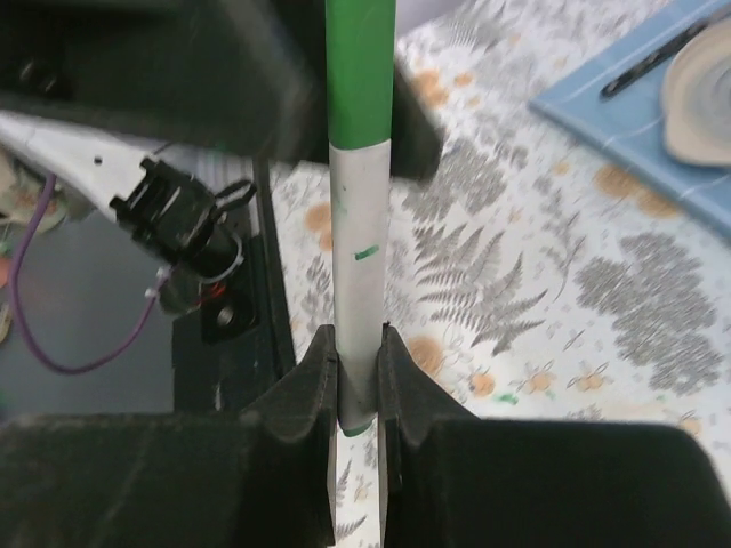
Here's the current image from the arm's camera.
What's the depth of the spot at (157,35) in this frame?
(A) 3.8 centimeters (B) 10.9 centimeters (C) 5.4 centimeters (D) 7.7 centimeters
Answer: D
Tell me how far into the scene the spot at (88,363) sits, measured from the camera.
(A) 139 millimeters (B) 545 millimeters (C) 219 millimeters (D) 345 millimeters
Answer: B
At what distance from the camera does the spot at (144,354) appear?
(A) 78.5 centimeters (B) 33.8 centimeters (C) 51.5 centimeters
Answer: C
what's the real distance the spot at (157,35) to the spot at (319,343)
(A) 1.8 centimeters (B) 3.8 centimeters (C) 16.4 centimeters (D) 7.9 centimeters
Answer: D
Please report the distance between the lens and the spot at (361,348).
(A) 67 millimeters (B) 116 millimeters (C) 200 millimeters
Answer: B
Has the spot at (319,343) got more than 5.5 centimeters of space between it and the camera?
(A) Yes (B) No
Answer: A
